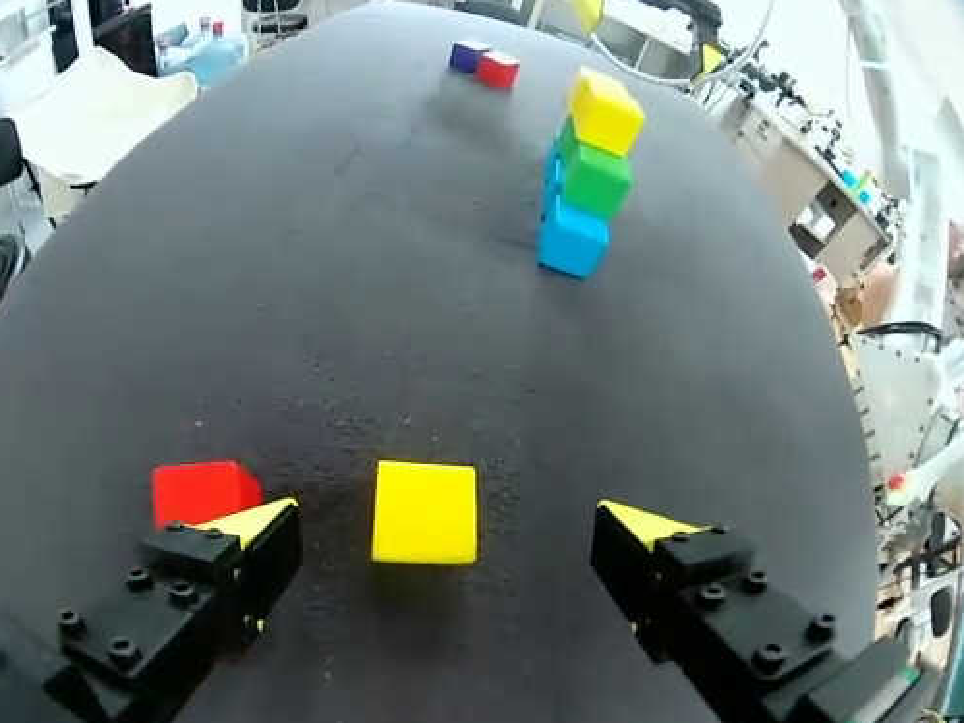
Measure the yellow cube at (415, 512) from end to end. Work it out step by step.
Physical size ≈ 3.1 cm
Opposite edges: (372, 511), (477, 515)
Size in the image = √((477 − 372)² + (515 − 511)²) = 105 px
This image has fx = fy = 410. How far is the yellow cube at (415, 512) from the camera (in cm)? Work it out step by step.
Distance from the camera = focal length × physical size / size in the image = 410 × 3.1 / 105 = 12.1 cm
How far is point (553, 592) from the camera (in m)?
0.135
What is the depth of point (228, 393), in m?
0.150
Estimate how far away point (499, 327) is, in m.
0.193
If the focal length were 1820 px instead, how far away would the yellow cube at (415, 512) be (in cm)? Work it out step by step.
Distance from the camera = focal length × physical size / size in the image = 1820 × 3.1 / 105 = 53.7 cm
